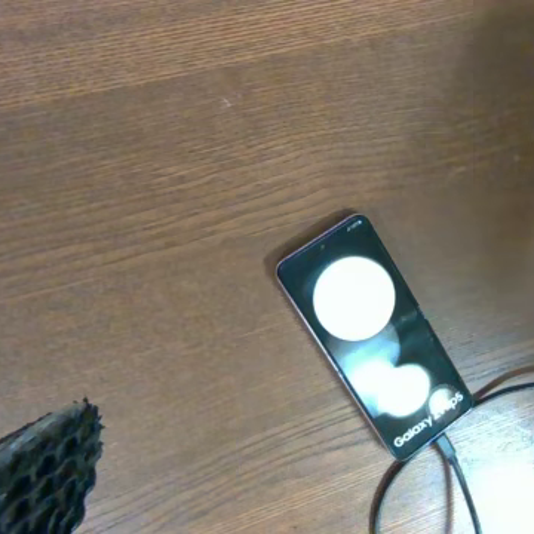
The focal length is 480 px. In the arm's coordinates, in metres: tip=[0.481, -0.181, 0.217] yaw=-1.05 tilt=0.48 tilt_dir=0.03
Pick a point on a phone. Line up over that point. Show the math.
Phone: at (338, 275)
Spot straight below the gripper: (247, 307)
Error right in the image ≈ 0.059 m
Error up in the image ≈ 0.022 m
Image right, in the arm's axes = (cos(yaw), sin(yaw)) = (cos(-1.05), sin(-1.05)) = (0.498, -0.867)
Image up, in the arm's axes = (-sin(yaw), cos(yaw)) = (0.867, 0.498)
Move = error right · image right + error up · image up = 0.059 · (0.498, -0.867) + 0.022 · (0.867, 0.498) = (0.048, -0.040) m
New position = tip + move = (0.481, -0.181) + (0.048, -0.040) = (0.529, -0.221) m
Distance to move = √(0.048² + (-0.040)²) = 0.062 m
Already lined up (within 0.02 m)? 0.062 ≥ 0.02, so no
